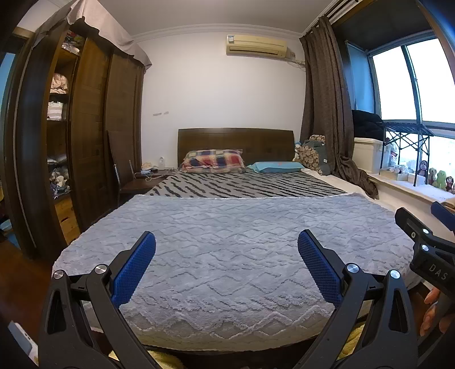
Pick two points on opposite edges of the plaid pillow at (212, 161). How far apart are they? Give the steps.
True span ≈ 63.1 cm
Edge pixels: (183, 161), (243, 161)
Span in pixels = 243 - 183 = 60 px
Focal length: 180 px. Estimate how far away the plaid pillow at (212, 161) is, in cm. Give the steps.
Distance = focal length * true span / span in pixels = 180 * 63.1 / 60 = 189.3 cm
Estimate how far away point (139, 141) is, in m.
2.091
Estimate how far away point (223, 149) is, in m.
2.105
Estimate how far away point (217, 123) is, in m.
2.118
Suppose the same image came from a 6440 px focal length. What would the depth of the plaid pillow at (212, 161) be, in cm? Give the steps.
Distance = focal length * true span / span in pixels = 6440 * 63.1 / 60 = 6772.7 cm
